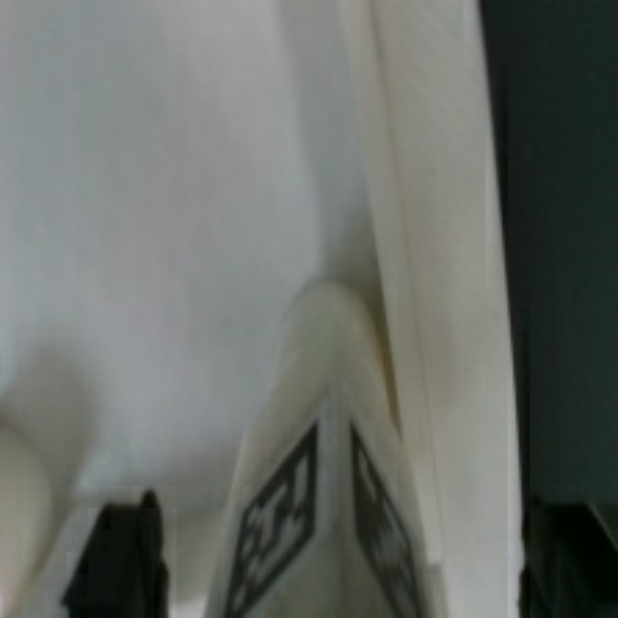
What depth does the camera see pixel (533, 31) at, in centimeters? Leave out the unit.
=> 11.9
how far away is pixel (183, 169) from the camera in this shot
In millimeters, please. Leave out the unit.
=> 129
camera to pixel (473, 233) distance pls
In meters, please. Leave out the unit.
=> 0.102
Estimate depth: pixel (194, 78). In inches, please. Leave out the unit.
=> 4.9
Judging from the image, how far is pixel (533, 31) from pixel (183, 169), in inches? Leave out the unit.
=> 4.0
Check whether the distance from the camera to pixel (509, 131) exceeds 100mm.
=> yes
